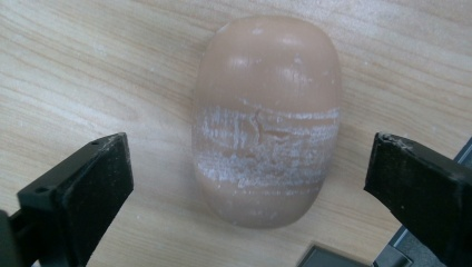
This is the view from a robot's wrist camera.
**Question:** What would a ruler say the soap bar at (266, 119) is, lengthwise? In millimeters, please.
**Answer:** 82

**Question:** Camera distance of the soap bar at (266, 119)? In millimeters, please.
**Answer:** 74

